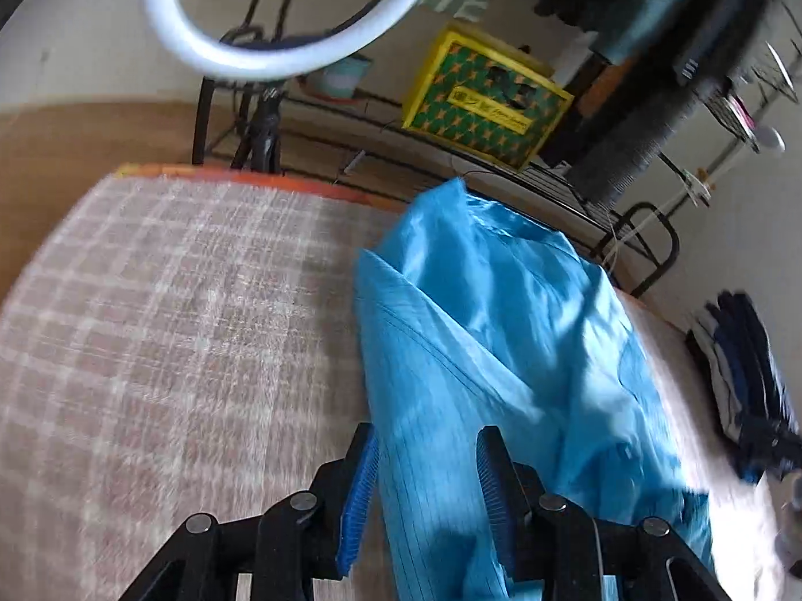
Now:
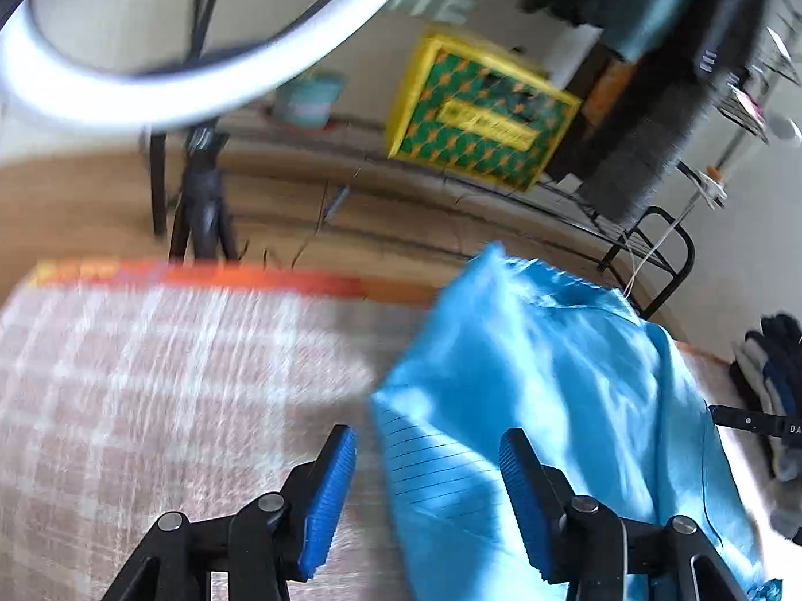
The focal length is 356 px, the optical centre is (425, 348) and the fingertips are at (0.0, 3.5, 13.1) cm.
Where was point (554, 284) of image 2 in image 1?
[511, 222]
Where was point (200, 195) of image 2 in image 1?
[264, 129]
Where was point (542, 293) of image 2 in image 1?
[500, 227]
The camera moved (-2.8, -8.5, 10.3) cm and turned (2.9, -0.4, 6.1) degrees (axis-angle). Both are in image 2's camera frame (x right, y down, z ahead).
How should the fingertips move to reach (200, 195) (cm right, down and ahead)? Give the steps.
Match in image 1: (264, 129)
Lens distortion: too large to triangulate
Depth ≈ 19.8 cm
Right of the camera ≈ -16.0 cm
Down from the camera ≈ -10.9 cm
Offset = (right, down, depth) - fingertips = (-16.0, -10.9, 19.8) - (0.0, 3.5, 13.1) = (-16.0, -14.4, 6.7) cm
If I closed now, would that point be between the fingertips? no
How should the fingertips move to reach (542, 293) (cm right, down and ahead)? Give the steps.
Match in image 1: (500, 227)
Lens distortion: too large to triangulate
Depth ≈ 29.1 cm
Right of the camera ≈ 10.1 cm
Down from the camera ≈ -4.8 cm
Offset = (right, down, depth) - fingertips = (10.1, -4.8, 29.1) - (0.0, 3.5, 13.1) = (10.1, -8.3, 16.0) cm
If I closed now, would that point be between the fingertips? no
